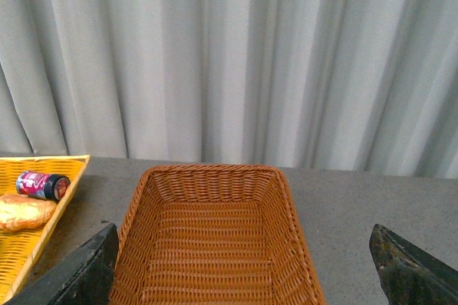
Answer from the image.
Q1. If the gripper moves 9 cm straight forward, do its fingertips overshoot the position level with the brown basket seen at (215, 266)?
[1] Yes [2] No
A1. 2

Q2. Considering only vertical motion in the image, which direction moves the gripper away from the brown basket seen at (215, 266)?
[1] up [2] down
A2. 1

